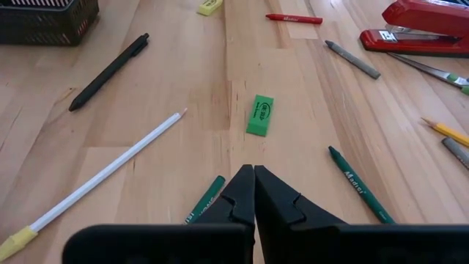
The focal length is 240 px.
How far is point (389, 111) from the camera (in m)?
0.27
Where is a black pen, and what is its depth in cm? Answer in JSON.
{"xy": [133, 50], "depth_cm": 29.7}
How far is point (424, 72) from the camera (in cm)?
31.0
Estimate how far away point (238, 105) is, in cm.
26.1
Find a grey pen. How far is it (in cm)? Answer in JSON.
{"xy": [368, 70], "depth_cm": 30.0}
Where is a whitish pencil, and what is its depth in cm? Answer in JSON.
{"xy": [17, 241], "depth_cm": 17.0}
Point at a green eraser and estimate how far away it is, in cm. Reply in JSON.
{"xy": [259, 117], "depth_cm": 24.4}
